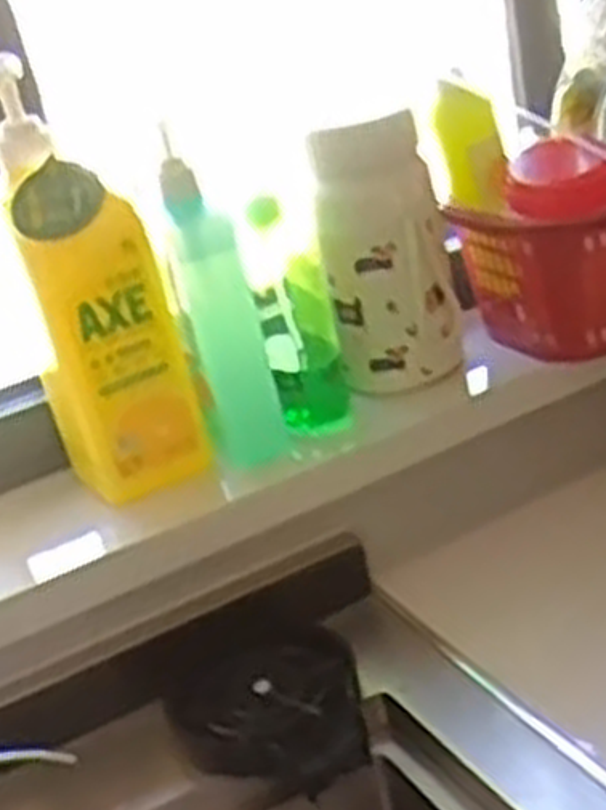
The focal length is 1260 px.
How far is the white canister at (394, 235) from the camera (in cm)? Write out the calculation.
Opposite edges: (356, 123), (414, 389)
Actual size ≈ 20.1 cm
Size in pixels = √((414 - 356)² + (389 - 123)²) = 272 px
Depth = focal length · actual size / size in pixels = 1260 · 20.1 / 272 = 93.1 cm
